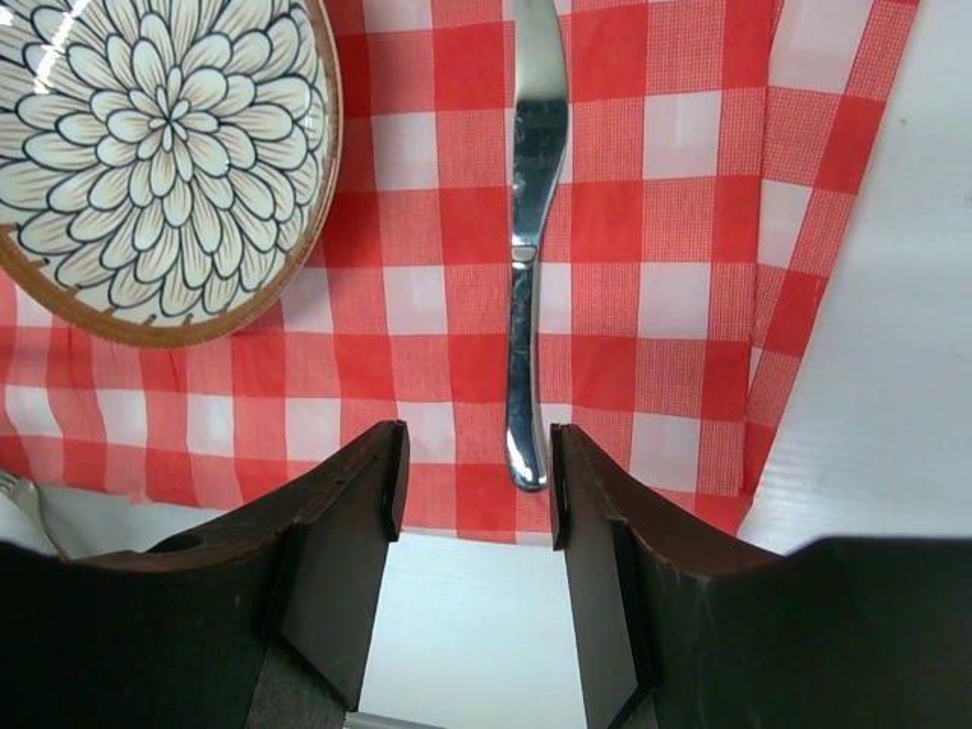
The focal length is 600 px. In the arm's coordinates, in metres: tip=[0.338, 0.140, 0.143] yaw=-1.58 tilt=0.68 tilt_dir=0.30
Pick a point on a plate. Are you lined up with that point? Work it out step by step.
Plate: pixel (170, 128)
Spot straight below the gripper: (554, 343)
Error right in the picture ≈ -0.179 m
Error up in the picture ≈ 0.096 m
Picture right, in the arm's axes = (cos(yaw), sin(yaw)) = (cos(-1.58), sin(-1.58)) = (-0.009, -1.000)
Picture up, in the arm's axes = (-sin(yaw), cos(yaw)) = (1.000, -0.009)
Move = error right * picture right + error up * picture up = -0.179 * (-0.009, -1.000) + 0.096 * (1.000, -0.009) = (0.098, 0.178) m
Goal = tip + move = (0.338, 0.140) + (0.098, 0.178) = (0.436, 0.318) m
Distance to move = sqrt(0.098^2 + 0.178^2) = 0.203 m
Lined up (within 0.02 m)? 0.203 >= 0.02, so no
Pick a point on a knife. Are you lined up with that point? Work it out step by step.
Knife: pixel (541, 67)
Spot straight below the gripper: (554, 343)
Error right in the picture ≈ -0.006 m
Error up in the picture ≈ 0.113 m
Picture right, in the arm's axes = (cos(yaw), sin(yaw)) = (cos(-1.58), sin(-1.58)) = (-0.009, -1.000)
Picture up, in the arm's axes = (-sin(yaw), cos(yaw)) = (1.000, -0.009)
Move = error right * picture right + error up * picture up = -0.006 * (-0.009, -1.000) + 0.113 * (1.000, -0.009) = (0.113, 0.005) m
Goal = tip + move = (0.338, 0.140) + (0.113, 0.005) = (0.451, 0.145) m
Distance to move = sqrt(0.113^2 + 0.005^2) = 0.113 m
Lined up (within 0.02 m)? 0.113 >= 0.02, so no
